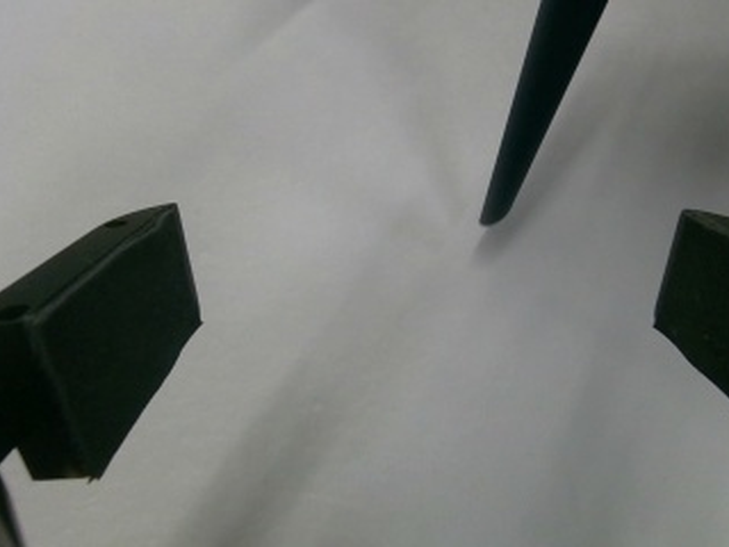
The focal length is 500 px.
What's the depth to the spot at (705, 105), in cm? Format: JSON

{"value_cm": 22.7}

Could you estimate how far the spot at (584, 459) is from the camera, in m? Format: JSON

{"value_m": 0.158}

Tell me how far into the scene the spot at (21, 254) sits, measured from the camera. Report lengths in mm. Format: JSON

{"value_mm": 169}

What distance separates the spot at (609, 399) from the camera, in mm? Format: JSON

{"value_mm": 166}

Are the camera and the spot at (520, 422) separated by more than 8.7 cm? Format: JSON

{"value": true}

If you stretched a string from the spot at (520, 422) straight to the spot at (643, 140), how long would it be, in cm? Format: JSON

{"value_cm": 14.3}

